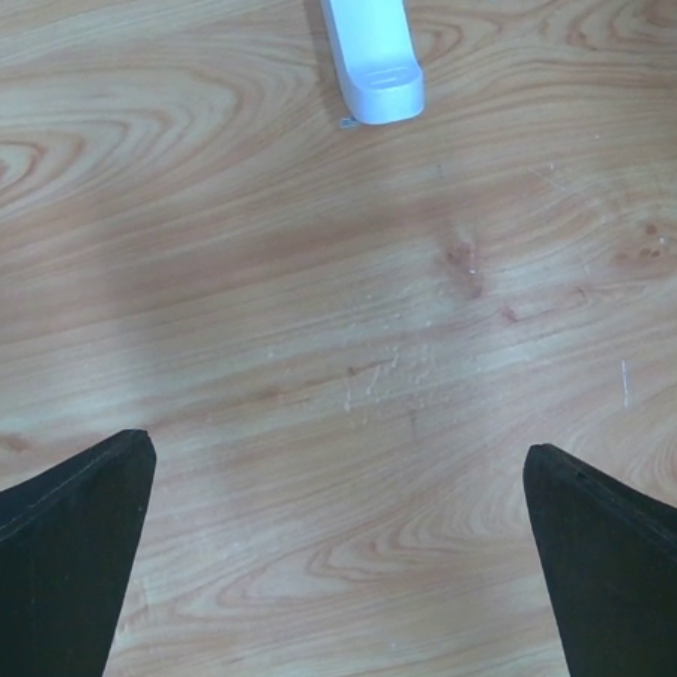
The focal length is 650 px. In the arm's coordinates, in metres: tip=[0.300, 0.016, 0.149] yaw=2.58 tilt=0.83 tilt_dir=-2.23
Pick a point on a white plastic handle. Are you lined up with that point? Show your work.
White plastic handle: at (380, 89)
Where the gripper would land if lowered vertically: (305, 392)
Offset right in the image: about 0.025 m
Offset up in the image: about 0.122 m
Image right, in the arm's axes = (cos(yaw), sin(yaw)) = (cos(2.58), sin(2.58)) = (-0.846, 0.533)
Image up, in the arm's axes = (-sin(yaw), cos(yaw)) = (-0.533, -0.846)
Move = offset right * image right + offset up * image up = 0.025 * (-0.846, 0.533) + 0.122 * (-0.533, -0.846) = (-0.086, -0.090) m
Target = tip + move = (0.300, 0.016) + (-0.086, -0.090) = (0.214, -0.074) m
Distance to move = sqrt((-0.086)^2 + (-0.090)^2) = 0.124 m
Lined up (within 0.02 m)? 0.124 >= 0.02, so no
